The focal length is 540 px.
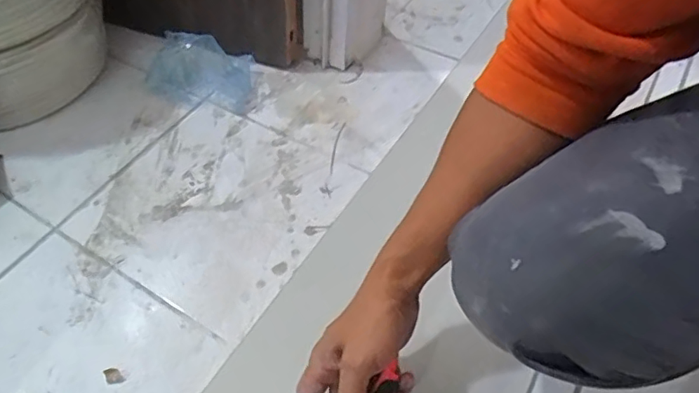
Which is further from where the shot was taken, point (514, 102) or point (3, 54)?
point (3, 54)

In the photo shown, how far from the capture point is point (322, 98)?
2.744 feet

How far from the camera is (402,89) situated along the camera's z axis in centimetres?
85.8

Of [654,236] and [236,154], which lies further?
[236,154]

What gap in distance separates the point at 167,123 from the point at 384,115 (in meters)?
0.323

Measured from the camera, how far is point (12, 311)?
574 mm

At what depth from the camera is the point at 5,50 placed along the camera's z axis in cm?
67.8

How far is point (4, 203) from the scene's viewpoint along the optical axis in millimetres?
670

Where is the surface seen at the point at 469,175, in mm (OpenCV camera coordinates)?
(94, -17, 455)

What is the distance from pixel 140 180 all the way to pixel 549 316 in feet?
1.805

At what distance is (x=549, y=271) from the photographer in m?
0.346

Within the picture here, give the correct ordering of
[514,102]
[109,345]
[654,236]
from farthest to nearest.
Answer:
[109,345]
[514,102]
[654,236]

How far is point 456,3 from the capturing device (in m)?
0.993

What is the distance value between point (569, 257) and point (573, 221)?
2.2 centimetres

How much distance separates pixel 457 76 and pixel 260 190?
1.181 feet

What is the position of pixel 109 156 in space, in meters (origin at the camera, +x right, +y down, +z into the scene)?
(-0.345, -0.058, 0.739)

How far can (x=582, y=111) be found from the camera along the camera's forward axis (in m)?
0.395

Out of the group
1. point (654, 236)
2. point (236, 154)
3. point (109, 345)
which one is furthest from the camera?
point (236, 154)

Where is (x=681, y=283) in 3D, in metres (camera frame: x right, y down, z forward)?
(0.185, 0.049, 0.336)

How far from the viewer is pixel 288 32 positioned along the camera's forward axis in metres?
0.834

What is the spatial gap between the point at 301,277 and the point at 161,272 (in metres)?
0.168

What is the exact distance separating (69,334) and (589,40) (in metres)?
0.562

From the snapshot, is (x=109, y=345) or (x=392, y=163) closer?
(x=109, y=345)
